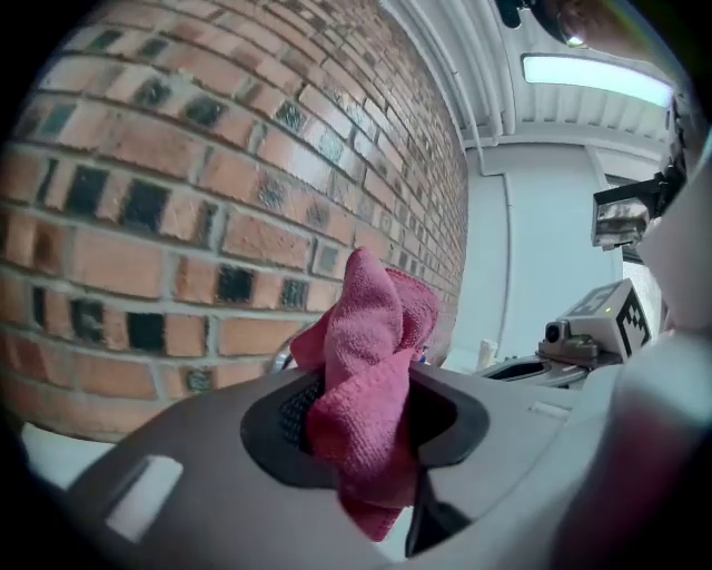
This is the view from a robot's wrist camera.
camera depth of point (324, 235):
254 mm.
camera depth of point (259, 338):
199 mm.
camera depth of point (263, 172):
168 mm.
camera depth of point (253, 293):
187 mm.
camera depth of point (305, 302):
246 mm.
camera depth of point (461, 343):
1195 mm.
